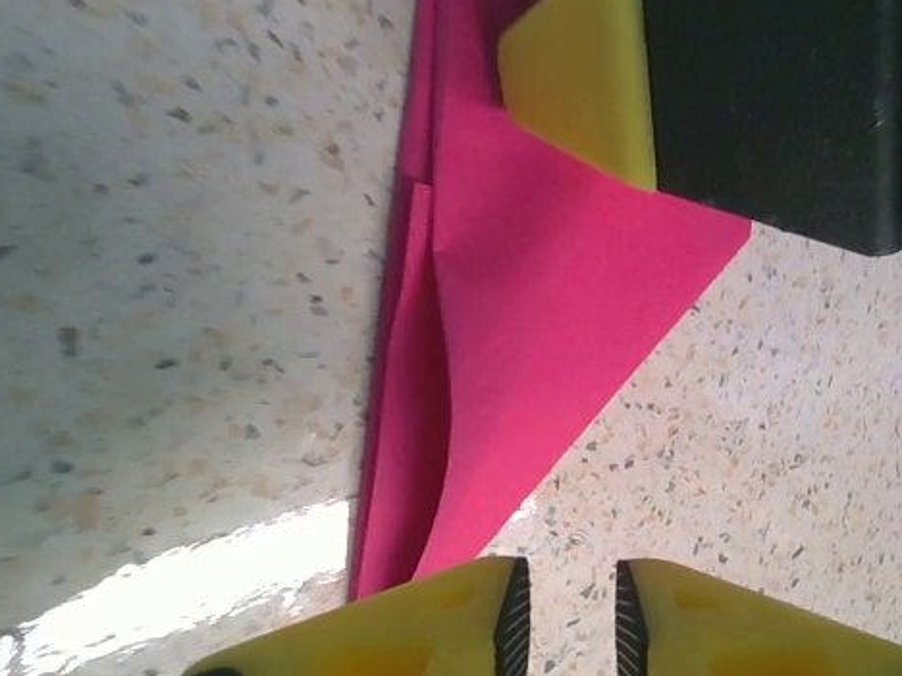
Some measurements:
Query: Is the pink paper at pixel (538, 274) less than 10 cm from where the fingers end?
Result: yes
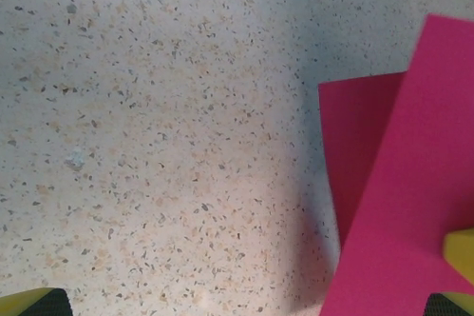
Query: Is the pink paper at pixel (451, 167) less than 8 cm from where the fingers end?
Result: no
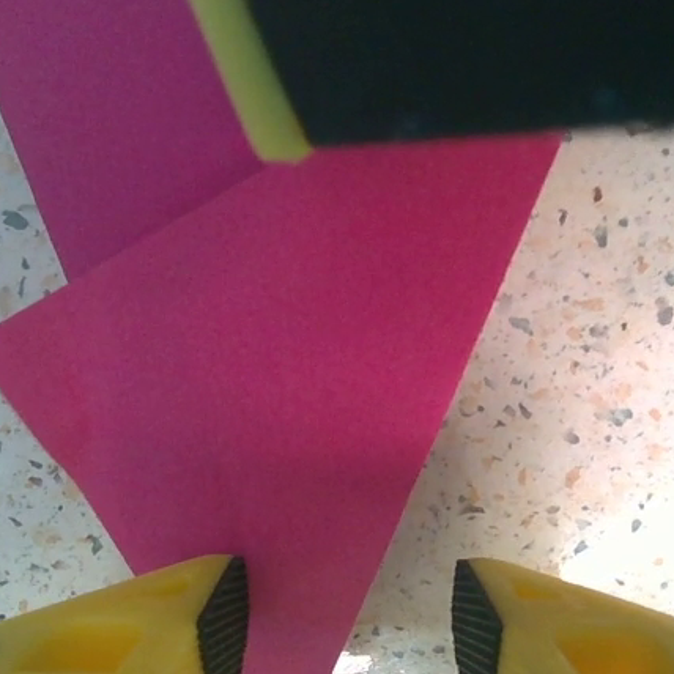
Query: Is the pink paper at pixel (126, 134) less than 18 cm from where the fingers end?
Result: yes
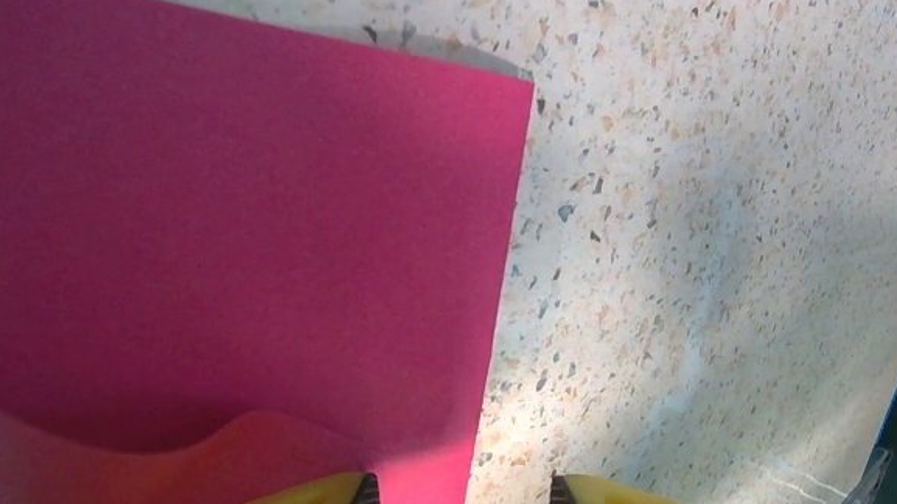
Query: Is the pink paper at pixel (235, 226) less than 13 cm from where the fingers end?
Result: yes
